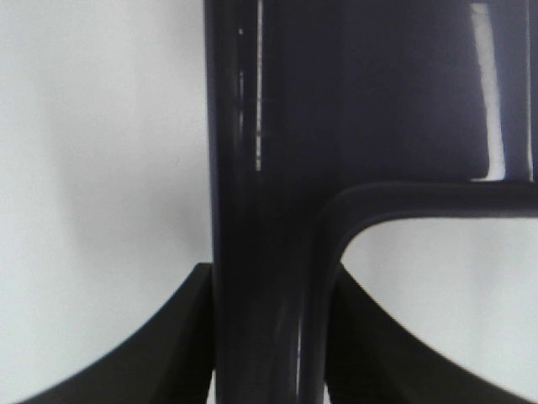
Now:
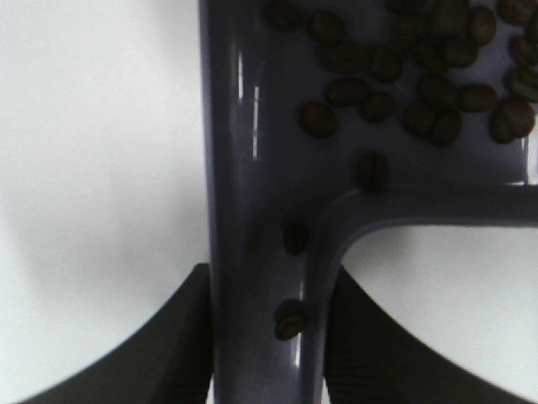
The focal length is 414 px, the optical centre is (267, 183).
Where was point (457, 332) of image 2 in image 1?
[440, 249]
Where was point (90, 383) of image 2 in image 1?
on the gripper
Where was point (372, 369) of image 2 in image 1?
on the gripper
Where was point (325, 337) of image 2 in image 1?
on the gripper
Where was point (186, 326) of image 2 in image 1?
on the gripper
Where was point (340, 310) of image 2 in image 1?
on the gripper
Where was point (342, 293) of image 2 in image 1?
on the gripper
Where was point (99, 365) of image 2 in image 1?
on the gripper
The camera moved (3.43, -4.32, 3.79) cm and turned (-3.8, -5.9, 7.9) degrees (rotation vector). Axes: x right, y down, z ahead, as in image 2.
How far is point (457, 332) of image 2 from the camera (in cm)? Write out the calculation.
In image 1: (440, 249)
Lens distortion: small
Corrected for the turn = (440, 249) rotated by (3.8, 5.9, -7.9) degrees = (497, 195)
Shift in y = 195 - 332 = -137 px
Pixels from centre = 195 - 183 = 12 px
Depth = (focal length * move down - pixels from centre * move ahead) / shift = (414 * (-4.32) - 12 * 3.79) / (-137) = (-1788.48 - 45.48) / (-137) = -1833.96 / (-137) = 13.4 cm
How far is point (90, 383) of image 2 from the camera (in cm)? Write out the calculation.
In image 1: it moves with the camera, so can't triangulate
Depth by eye ≈ 6.4 cm
